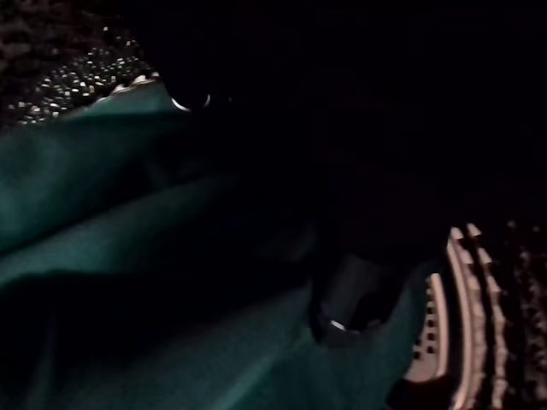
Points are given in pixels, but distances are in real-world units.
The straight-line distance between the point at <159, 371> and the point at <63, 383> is 23 mm.
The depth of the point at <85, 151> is 97 mm.
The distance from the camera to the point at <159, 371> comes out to 70 mm.
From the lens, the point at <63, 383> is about 65 mm away.
